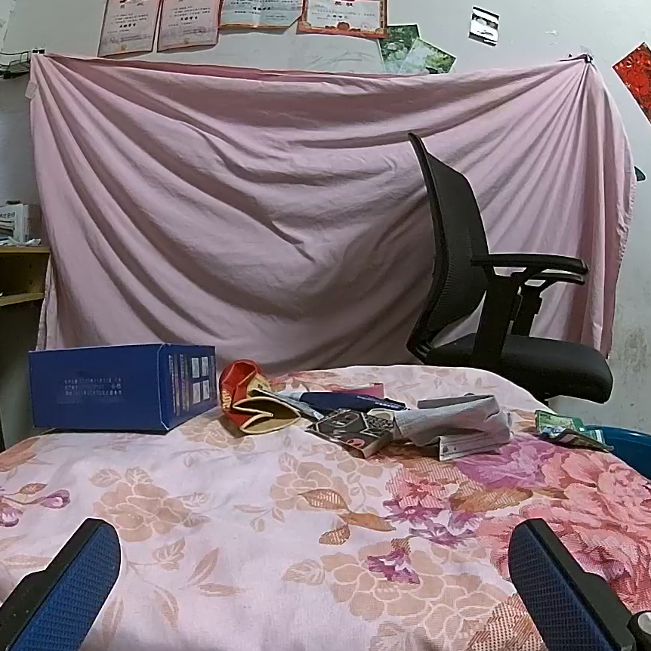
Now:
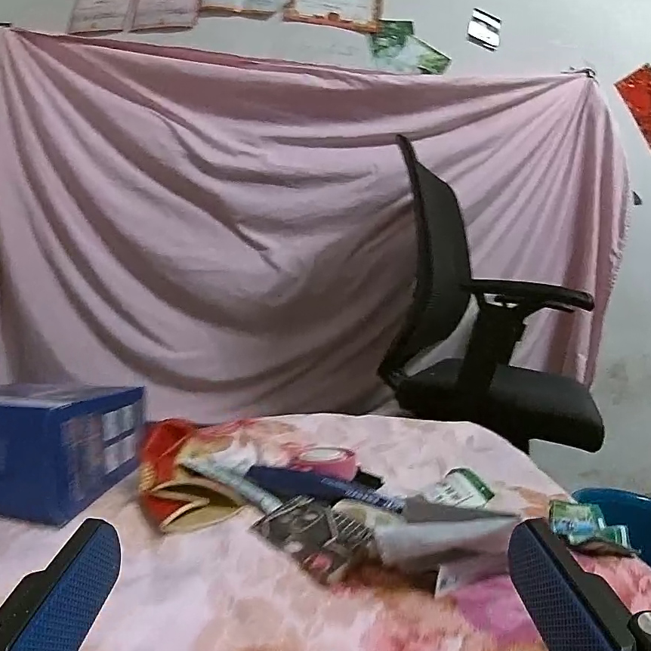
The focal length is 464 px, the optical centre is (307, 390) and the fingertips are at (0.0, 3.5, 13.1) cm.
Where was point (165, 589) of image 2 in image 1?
[247, 459]
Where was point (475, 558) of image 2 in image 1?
[469, 435]
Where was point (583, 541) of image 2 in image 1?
[560, 434]
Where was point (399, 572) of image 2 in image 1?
[414, 446]
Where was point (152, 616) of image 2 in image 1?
[239, 474]
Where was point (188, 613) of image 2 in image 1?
[266, 471]
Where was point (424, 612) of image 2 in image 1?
[432, 469]
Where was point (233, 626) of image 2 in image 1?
[297, 479]
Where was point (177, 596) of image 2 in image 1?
[257, 462]
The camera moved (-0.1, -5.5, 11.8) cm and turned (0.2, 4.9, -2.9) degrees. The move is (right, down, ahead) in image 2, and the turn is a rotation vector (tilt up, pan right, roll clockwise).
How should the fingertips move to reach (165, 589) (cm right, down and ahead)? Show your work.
In image 1: (247, 459)
Lens distortion: too large to triangulate
Estimated depth: about 22.7 cm
Right of the camera: about -7.7 cm
Down from the camera: about 10.8 cm
Offset = (right, down, depth) - fingertips = (-7.7, 10.8, 22.7) - (0.0, 3.5, 13.1) = (-7.7, 7.3, 9.6) cm
Between the fingers? no
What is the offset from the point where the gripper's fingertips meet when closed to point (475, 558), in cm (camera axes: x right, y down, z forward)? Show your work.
In image 1: (469, 435)
Lens distortion: too large to triangulate
Estimated depth: about 24.3 cm
Right of the camera: about 9.7 cm
Down from the camera: about 9.7 cm
Offset = (right, down, depth) - fingertips = (9.7, 9.7, 24.3) - (0.0, 3.5, 13.1) = (9.7, 6.2, 11.2) cm
Between the fingers? no
